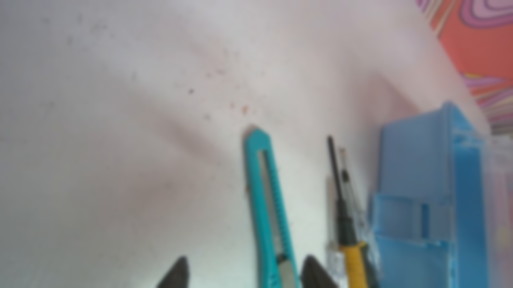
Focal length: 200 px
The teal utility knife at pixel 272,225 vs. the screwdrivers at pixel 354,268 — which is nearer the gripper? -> The teal utility knife
